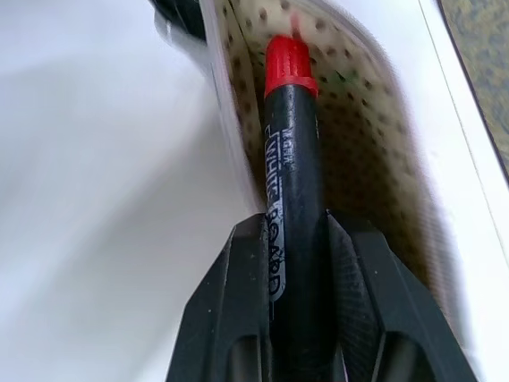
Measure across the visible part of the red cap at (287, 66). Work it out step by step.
Actual size ≈ 1.4 cm
Edges: (266, 66), (309, 66)
Size in pixels = 309 - 266 = 43 px
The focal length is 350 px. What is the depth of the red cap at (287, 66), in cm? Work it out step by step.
Distance = focal length × actual size / size in pixels = 350 × 1.4 / 43 = 11.4 cm
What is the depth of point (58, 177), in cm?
20.9
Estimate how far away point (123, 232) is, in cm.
20.9
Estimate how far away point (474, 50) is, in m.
0.328
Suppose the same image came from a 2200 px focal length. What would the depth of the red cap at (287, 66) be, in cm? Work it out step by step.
Distance = focal length × actual size / size in pixels = 2200 × 1.4 / 43 = 71.6 cm
